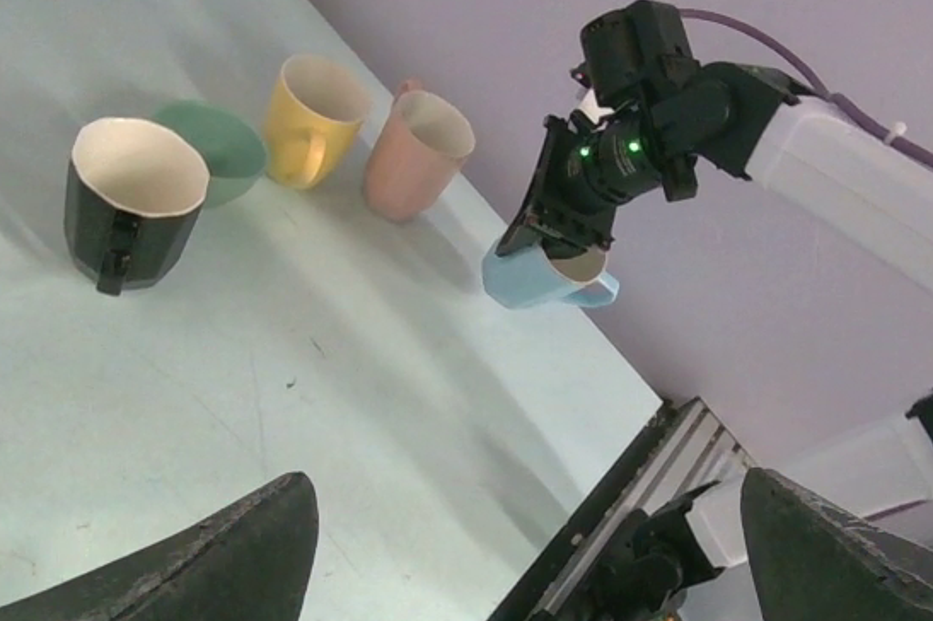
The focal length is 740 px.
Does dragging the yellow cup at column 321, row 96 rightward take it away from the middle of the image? no
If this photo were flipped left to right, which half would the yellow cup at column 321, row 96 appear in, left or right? right
